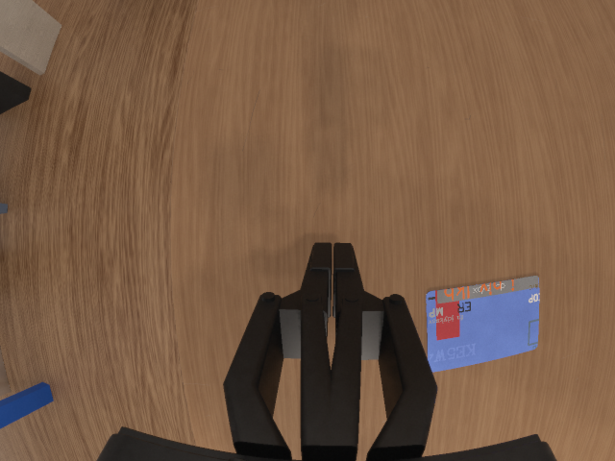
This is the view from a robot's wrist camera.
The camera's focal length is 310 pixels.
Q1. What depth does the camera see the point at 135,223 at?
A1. 1.071 m

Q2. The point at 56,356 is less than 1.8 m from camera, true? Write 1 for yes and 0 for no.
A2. 1

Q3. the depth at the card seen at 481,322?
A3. 0.172 m

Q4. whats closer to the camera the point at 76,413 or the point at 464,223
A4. The point at 464,223

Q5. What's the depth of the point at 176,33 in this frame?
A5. 1.106 m

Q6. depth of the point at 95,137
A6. 1.112 m

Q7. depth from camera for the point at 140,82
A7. 1.105 m

